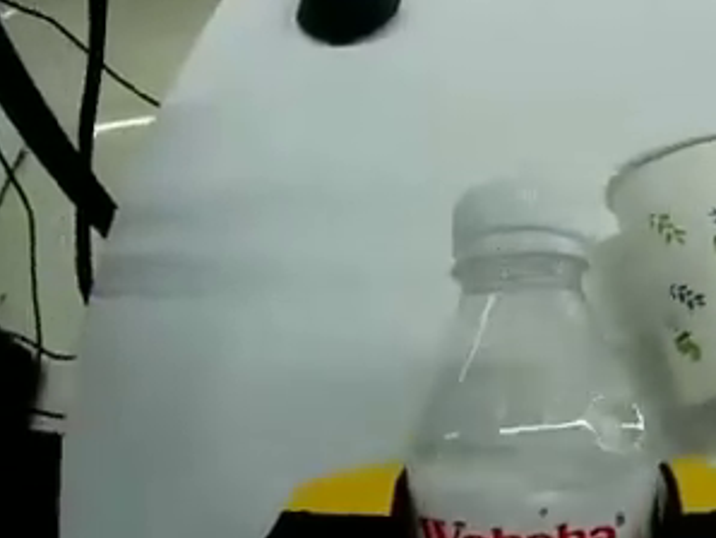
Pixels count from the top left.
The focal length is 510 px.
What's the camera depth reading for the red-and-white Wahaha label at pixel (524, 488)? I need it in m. approximately 0.075 metres
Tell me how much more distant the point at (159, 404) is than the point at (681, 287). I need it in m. approximately 0.065 metres
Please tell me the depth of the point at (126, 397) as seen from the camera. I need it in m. approximately 0.195 metres
